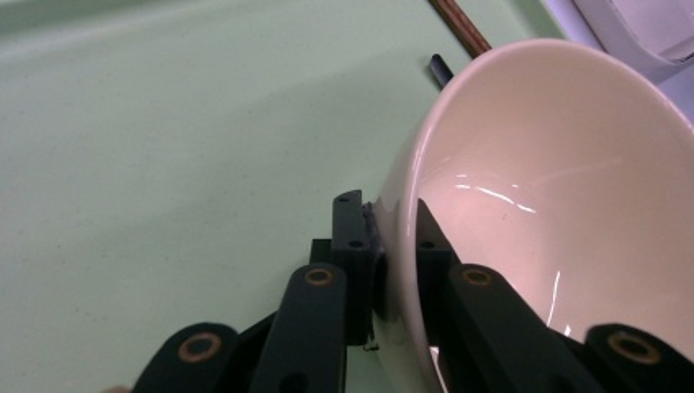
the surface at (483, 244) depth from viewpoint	13cm
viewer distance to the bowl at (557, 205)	13cm
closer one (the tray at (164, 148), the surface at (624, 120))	the surface at (624, 120)
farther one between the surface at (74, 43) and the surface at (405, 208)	the surface at (74, 43)
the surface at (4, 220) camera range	11cm
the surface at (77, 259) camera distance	11cm
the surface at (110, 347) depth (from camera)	11cm
